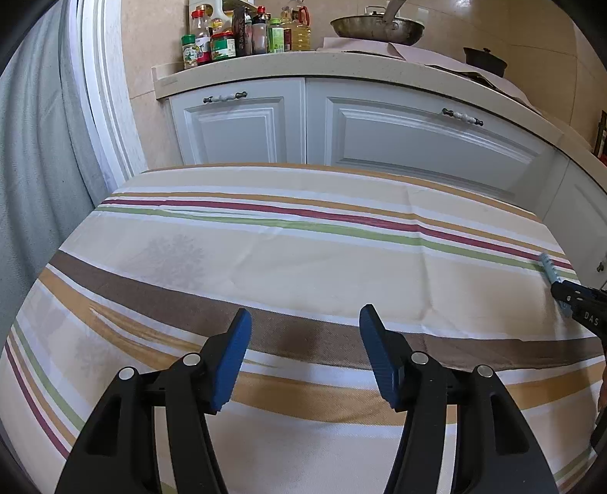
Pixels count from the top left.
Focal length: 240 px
- Ranking the point at <329, 169> and the point at <268, 300> by distance from the camera, which comes out farther?
= point at <329, 169>
- I want the one farther from the camera, the point at <362, 369> or the point at <240, 242>.
= point at <240, 242>
- Depth of the point at <457, 229> from the viewer? (Unit: centimeters) Digits only.
= 22.6
- How far does the point at <454, 251> lie from the point of view of this shot? (Unit: centimeters) Digits only.
= 20.1
